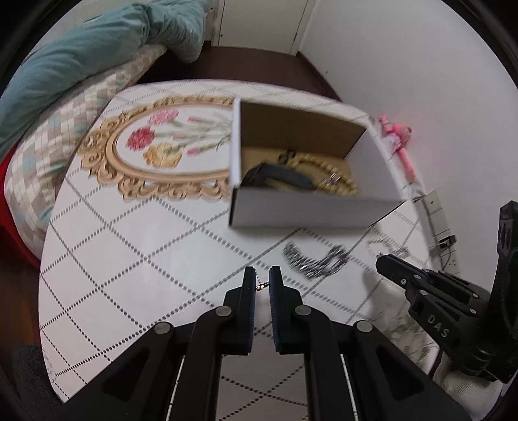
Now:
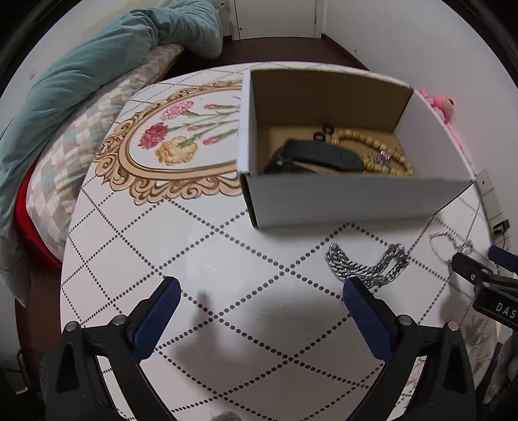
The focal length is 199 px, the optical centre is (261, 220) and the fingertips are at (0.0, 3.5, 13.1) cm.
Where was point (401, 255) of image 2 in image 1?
[342, 253]
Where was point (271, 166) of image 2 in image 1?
[246, 180]
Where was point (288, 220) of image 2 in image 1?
[257, 222]
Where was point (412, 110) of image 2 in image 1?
[362, 144]
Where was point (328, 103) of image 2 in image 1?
[295, 132]
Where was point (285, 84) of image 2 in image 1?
[265, 114]
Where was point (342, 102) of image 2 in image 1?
[306, 133]
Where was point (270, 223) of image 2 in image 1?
[242, 224]
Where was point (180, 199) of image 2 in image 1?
[167, 198]
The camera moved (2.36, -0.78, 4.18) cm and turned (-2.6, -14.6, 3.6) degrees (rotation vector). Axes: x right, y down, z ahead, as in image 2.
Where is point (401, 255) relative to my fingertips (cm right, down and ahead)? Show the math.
In image 1: (342, 253)
Lens distortion: too large to triangulate
Depth ≈ 13.6 cm
Right of the camera ≈ 11.9 cm
Down from the camera ≈ 3.0 cm
From the fingertips = (right, down, depth) - fingertips = (11.9, 3.0, 13.6) - (0.0, 3.5, 13.1) = (11.9, -0.5, 0.5) cm
Between the fingers? no
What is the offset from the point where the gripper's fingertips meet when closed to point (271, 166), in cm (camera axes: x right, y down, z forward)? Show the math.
In image 1: (246, 180)
Lens distortion: small
Without the rotation = (246, 180) rotated by (2.6, 14.6, -3.6) degrees = (294, 169)
Shift in x = 294 - 271 = 23 px
Pixels from centre = 294 - 261 = 33 px
Depth = (focal length * move right - pixels from centre * move ahead) / shift = (199 * 2.36 - 33 * 4.18) / 23 = (469.64 - 137.94) / 23 = 331.7 / 23 = 14.4 cm
Right of the camera = (x - centre x) * depth / focal length = (271 - 261) * 14.4 / 199 = 0.7 cm
Down from the camera = (y - centre y) * depth / focal length = (166 - 220) * 14.4 / 199 = -3.9 cm
From the fingertips = (right, down, depth) - fingertips = (0.7, -3.9, 14.4) - (0.0, 3.5, 13.1) = (0.7, -7.4, 1.3) cm
Between the fingers? no
